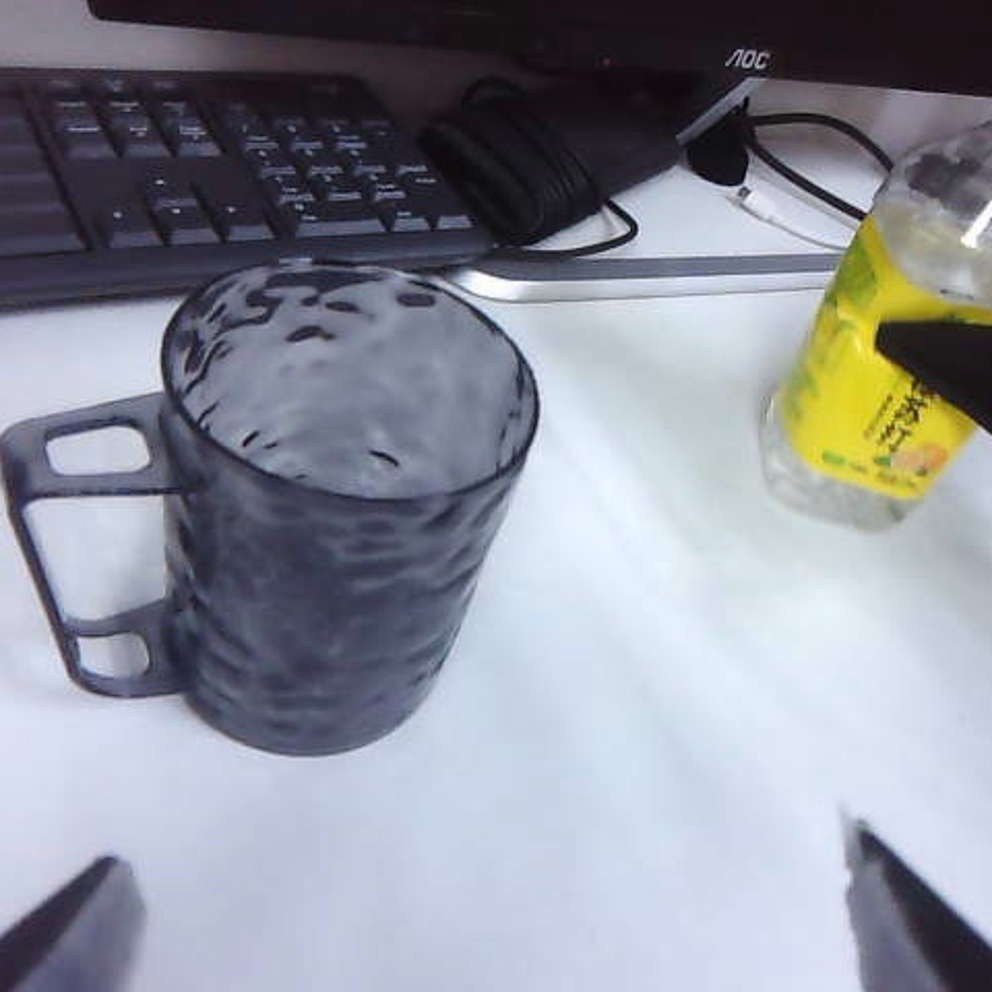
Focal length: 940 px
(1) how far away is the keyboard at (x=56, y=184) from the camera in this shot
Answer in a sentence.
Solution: Seen from the camera, the keyboard lies at a depth of 323 millimeters.
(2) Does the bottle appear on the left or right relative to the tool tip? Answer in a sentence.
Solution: The side of the gripper that the bottle is on is the right.
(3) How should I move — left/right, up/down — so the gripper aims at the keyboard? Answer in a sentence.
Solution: The lateral and vertical move bringing the gripper in line with the keyboard is 171 millimeters to the left and 17 millimeters up.
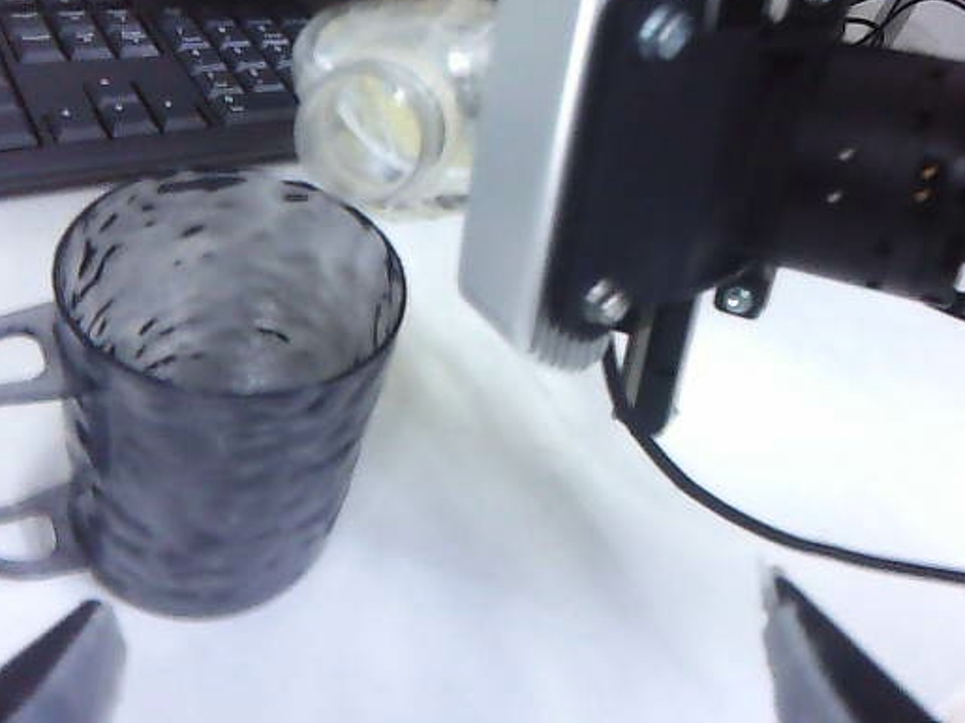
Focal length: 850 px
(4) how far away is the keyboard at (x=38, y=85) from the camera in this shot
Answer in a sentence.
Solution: Seen from the camera, the keyboard lies at a depth of 334 millimeters.
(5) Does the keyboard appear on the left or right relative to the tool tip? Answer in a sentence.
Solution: The side of the gripper that the keyboard is on is the left.
